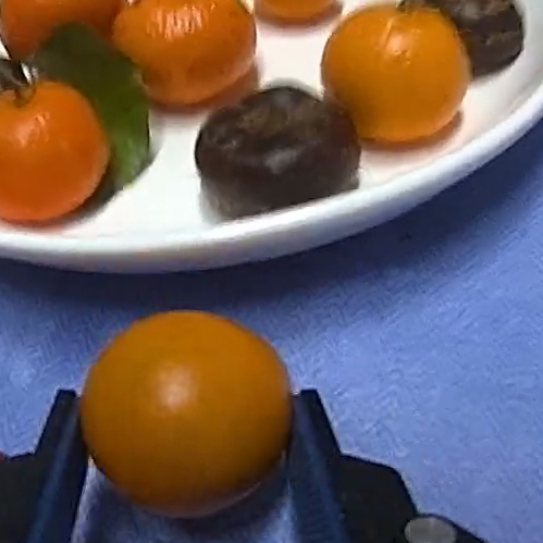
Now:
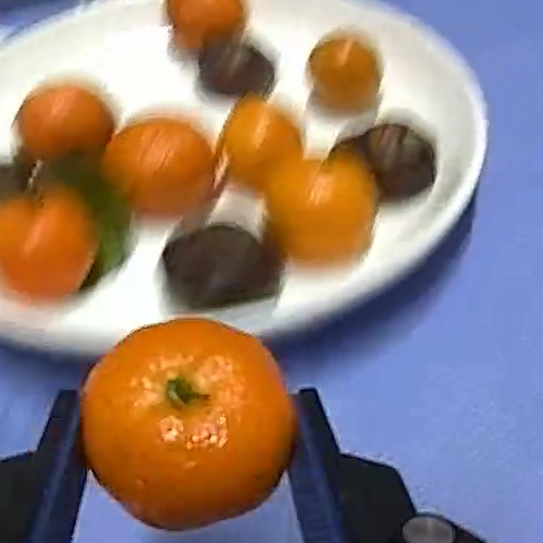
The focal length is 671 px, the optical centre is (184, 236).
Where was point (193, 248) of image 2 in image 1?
[237, 132]
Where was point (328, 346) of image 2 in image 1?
[424, 250]
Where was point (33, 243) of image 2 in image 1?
[25, 142]
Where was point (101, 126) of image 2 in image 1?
out of view
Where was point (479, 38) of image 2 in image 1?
out of view
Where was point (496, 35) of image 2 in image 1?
out of view
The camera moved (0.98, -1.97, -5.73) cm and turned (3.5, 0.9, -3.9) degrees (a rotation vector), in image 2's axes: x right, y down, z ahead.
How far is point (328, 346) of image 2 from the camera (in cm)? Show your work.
Match in image 1: (424, 250)
Lens distortion: too large to triangulate
Estimated depth ≈ 22.4 cm
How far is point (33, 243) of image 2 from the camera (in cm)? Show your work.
Match in image 1: (25, 142)
Lens distortion: small
Without the rotation = (25, 142) rotated by (-3.5, -0.9, 3.9) degrees = (20, 172)
Parallax in y = 172 - 243 = -71 px
Pixels from centre = 172 - 236 = -64 px
Depth = (focal length × move down - pixels from centre × move ahead) / parallax = (671 × (-1.97) - (-64) × (-5.73)) / (-71) = (-1321.87 - 366.72) / (-71) = -1688.59 / (-71) = 23.8 cm
